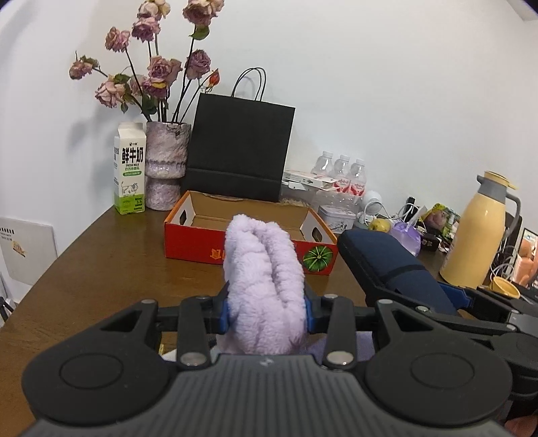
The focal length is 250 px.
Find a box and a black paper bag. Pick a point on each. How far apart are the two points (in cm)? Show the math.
Box: pixel (198, 246), depth: about 43.6 cm
Black paper bag: pixel (239, 140), depth: about 62.0 cm
Difference in the image plane: about 26.0 cm
Depth difference = 62.0 - 43.6 = 18.4 cm
Straight-line distance = sqrt(difference in the image plane^2 + depth difference^2) = sqrt(26.0^2 + 18.4^2) = 31.9 cm
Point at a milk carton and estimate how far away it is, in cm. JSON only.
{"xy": [129, 146], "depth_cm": 53.1}
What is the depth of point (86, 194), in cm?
69.7
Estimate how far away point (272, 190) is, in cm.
67.7
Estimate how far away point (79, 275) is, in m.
0.33
